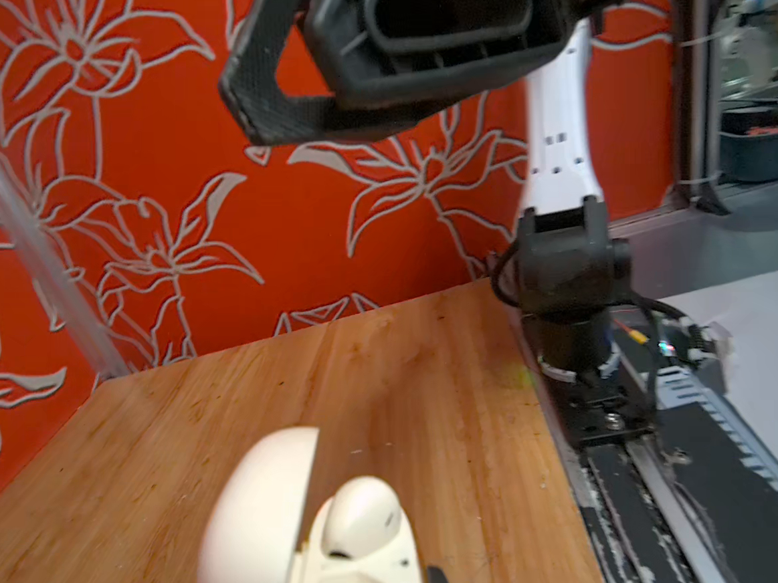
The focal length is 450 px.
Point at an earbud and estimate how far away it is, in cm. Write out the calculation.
Location: (362, 522)
Endpoints: (327, 513), (401, 522)
Size in the image = sqrt((401 - 327)^2 + (522 - 513)^2) = 75 px
Real size ≈ 1.4 cm
Depth = focal length * real size / size in the image = 450 * 1.4 / 75 = 8.4 cm
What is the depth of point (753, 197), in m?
0.597
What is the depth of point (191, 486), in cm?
49.3
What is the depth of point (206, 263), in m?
0.779
